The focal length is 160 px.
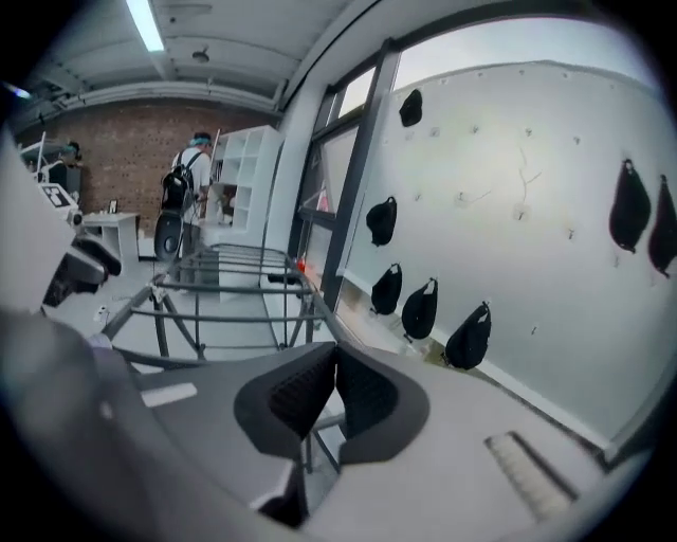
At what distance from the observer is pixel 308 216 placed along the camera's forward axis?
4.723 feet

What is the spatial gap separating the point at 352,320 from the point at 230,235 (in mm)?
1394

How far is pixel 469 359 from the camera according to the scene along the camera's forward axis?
1.327 ft

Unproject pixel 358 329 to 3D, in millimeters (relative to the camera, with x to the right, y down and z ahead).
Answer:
(132, 425, 998)

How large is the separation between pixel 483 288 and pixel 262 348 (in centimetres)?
147.1

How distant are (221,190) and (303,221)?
1421mm

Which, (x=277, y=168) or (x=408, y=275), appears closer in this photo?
(x=408, y=275)

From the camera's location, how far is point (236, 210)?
1.635m

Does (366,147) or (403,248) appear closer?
(403,248)

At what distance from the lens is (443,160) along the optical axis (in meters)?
0.525

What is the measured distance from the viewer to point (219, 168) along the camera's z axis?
1697mm

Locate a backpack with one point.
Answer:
(190, 191)

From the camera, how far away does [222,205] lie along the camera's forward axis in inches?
75.67

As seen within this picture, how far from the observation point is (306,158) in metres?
1.520

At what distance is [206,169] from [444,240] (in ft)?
6.442

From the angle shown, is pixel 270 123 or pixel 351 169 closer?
pixel 351 169

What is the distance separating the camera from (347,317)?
108.9 centimetres

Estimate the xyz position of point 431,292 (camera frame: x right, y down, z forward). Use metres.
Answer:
(0.368, 0.111, 0.577)
